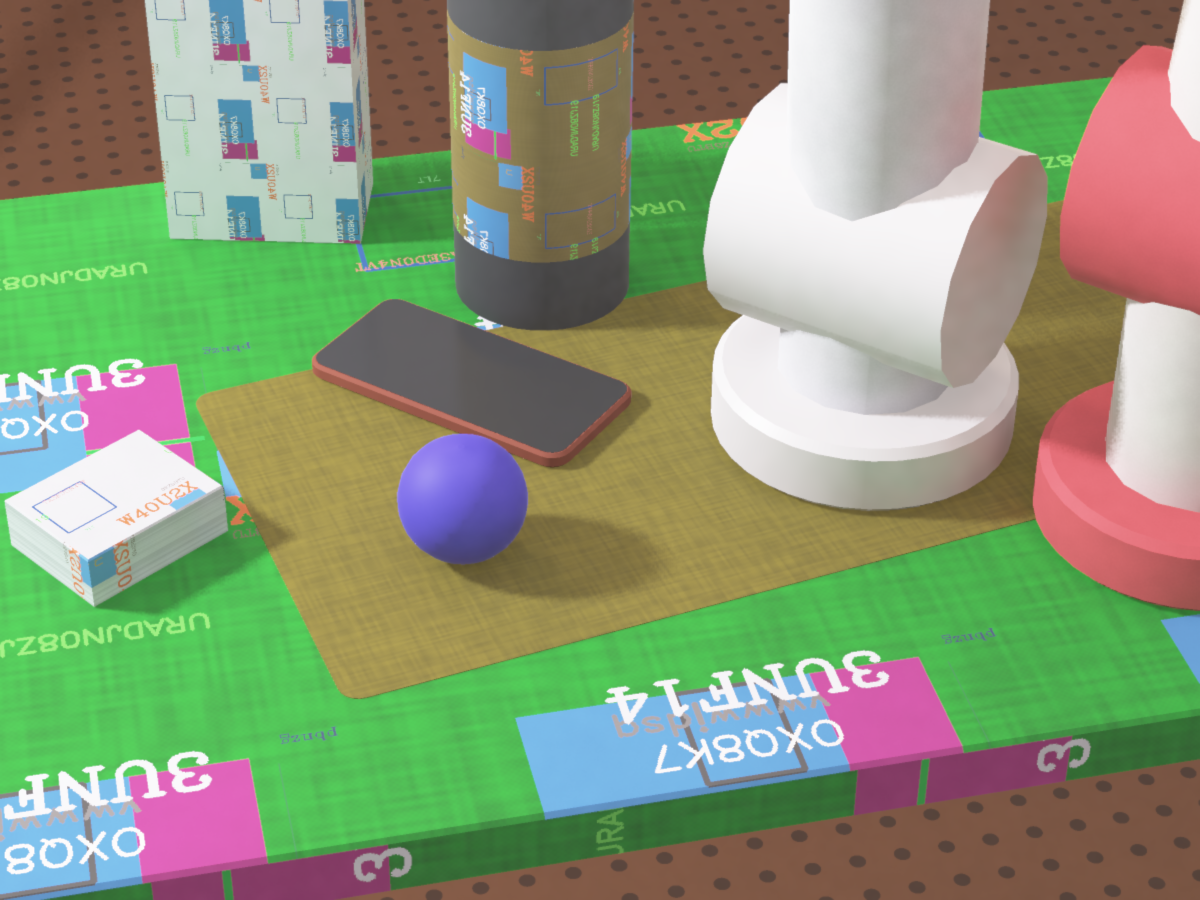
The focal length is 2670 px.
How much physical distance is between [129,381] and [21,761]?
0.863 feet

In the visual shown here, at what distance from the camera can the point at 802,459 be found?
1.192 m

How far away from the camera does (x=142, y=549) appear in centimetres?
115.3

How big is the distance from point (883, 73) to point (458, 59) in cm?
24.3

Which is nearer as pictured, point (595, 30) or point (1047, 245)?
point (595, 30)

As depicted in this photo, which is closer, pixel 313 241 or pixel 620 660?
pixel 620 660

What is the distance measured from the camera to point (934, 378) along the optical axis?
46.11 inches

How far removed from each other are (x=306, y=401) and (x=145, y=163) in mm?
2071

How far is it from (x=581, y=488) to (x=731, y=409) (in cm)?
7.7

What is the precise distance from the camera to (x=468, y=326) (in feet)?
4.281

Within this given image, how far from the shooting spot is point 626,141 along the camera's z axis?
50.62 inches

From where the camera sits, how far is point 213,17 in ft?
4.277

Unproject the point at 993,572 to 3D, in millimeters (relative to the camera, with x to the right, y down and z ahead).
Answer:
(172, 54, 1171)

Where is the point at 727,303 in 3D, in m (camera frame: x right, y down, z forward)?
(0.058, -0.066, 1.209)

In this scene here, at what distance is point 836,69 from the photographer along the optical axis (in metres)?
1.102

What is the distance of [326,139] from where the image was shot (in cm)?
134.2

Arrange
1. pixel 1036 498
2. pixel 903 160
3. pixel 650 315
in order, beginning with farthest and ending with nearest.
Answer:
1. pixel 650 315
2. pixel 1036 498
3. pixel 903 160
